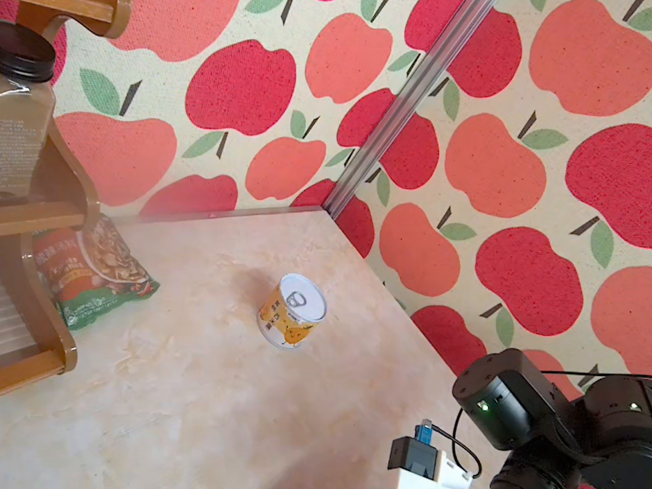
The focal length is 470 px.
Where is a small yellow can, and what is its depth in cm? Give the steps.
Location: (293, 307)
Edges: (265, 338), (314, 285)
Size in pixels = √((314 - 265)² + (338 - 285)²) = 72 px
Physical size ≈ 9.3 cm
Depth = focal length × physical size / size in pixels = 470 × 9.3 / 72 = 60.7 cm
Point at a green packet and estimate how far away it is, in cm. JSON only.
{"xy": [89, 270], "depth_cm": 49.4}
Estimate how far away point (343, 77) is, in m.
0.754
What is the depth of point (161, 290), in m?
0.570
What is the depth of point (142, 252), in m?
0.593
